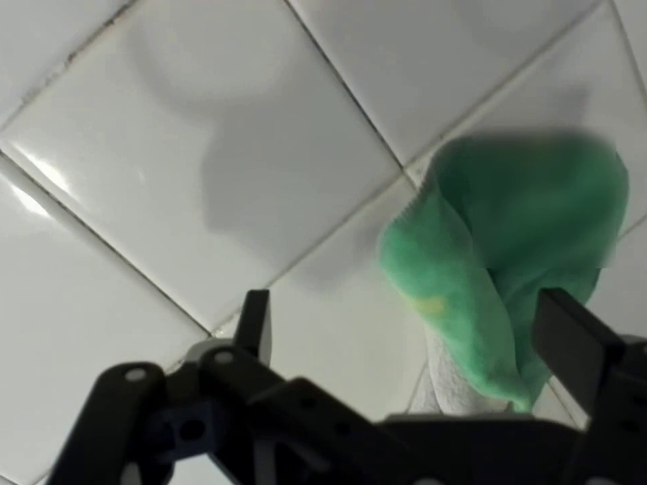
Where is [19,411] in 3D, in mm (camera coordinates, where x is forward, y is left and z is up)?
(206, 129, -72)

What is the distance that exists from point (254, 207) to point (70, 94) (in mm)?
77

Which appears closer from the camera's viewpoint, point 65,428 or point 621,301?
point 65,428

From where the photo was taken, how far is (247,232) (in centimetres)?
20.5

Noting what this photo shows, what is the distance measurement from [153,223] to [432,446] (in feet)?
0.470

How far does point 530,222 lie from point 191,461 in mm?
196

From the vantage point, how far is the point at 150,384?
0.103 meters

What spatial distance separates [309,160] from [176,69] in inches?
2.37

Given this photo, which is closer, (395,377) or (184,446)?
(184,446)

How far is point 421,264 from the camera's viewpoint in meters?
0.202

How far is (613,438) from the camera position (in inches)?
3.18

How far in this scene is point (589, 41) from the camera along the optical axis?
0.217 m

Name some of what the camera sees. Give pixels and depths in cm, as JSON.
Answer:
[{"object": "green cloth", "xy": [509, 250], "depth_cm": 22.8}]

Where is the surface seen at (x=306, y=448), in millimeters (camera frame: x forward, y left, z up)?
(82, 3, -34)

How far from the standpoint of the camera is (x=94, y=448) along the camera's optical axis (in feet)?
0.281

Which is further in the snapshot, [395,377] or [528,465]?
[395,377]

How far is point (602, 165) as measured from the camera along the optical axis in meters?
0.228

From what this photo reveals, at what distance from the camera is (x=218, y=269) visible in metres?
0.207
